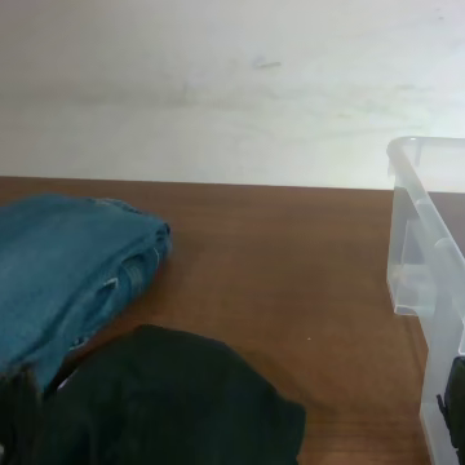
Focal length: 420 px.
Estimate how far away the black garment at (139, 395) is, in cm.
24.6
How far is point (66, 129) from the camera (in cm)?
62.0
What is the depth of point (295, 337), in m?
0.35
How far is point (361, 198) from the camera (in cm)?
59.4
